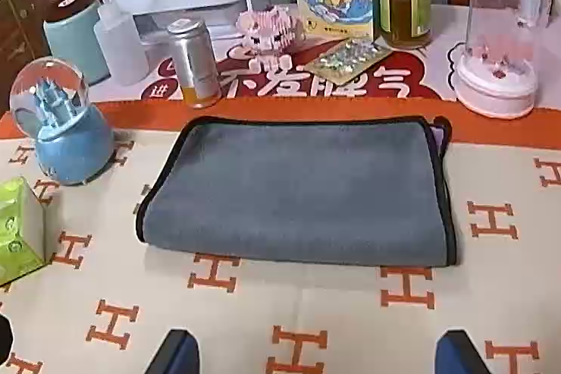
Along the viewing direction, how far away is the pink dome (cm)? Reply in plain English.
Maybe 47.2 centimeters.
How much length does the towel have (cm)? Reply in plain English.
Around 30.0 centimeters long.
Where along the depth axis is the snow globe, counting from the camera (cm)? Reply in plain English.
46.4 centimeters, roughly.
